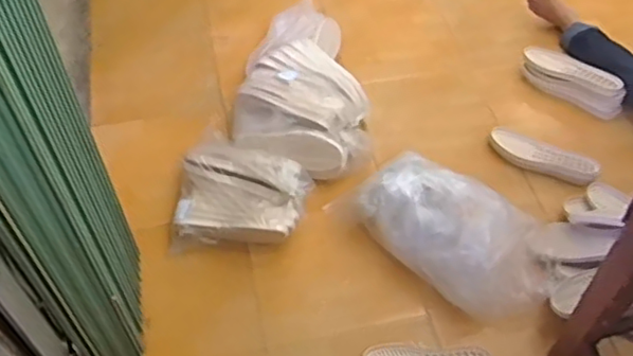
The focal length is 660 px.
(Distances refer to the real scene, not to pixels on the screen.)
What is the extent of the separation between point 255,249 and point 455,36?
0.993 meters

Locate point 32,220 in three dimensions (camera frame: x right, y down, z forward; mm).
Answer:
(-422, 64, 973)

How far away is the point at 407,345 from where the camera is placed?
4.806 ft

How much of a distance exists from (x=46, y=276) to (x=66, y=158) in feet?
0.647

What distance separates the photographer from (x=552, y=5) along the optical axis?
212.4 cm

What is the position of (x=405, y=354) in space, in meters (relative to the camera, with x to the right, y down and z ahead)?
(0.198, 0.389, 1.449)

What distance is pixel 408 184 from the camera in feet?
5.055

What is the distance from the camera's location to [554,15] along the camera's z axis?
2.141m

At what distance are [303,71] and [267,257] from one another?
20.94 inches

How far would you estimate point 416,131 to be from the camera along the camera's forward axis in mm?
1889

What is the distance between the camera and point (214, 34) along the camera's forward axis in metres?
2.069

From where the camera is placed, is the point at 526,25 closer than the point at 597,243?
No

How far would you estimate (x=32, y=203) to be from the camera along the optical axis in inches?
37.56

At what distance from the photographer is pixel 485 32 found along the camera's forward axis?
2.112 m

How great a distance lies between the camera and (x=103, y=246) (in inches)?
48.85

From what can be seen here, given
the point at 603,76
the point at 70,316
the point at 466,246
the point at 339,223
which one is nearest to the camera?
the point at 70,316

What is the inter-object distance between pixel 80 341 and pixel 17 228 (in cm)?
37.1

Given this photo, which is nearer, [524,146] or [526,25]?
[524,146]

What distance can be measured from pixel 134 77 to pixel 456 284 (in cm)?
111.3

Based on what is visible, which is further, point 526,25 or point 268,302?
point 526,25

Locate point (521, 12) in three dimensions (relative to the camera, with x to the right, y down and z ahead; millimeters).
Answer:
(675, -546, 2161)

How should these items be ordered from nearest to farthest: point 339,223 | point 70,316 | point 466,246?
1. point 70,316
2. point 466,246
3. point 339,223

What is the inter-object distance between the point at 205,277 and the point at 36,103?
773mm
